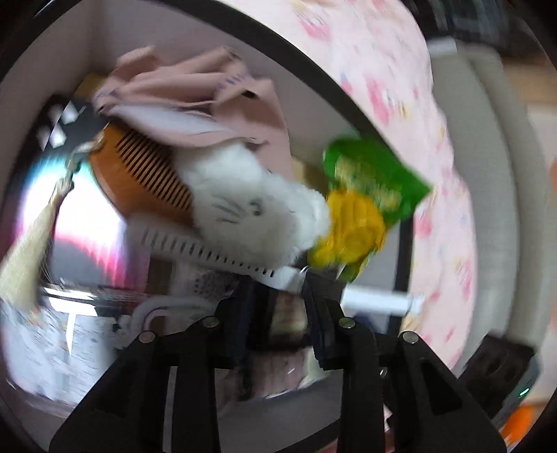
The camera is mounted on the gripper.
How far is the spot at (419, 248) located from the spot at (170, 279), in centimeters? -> A string stretched from the spot at (419, 248) to the spot at (170, 279) would measure 32.1 cm.
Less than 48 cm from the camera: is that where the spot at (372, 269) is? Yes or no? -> Yes
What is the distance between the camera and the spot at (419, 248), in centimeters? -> The range from the camera to the spot at (419, 248) is 27.2 cm.
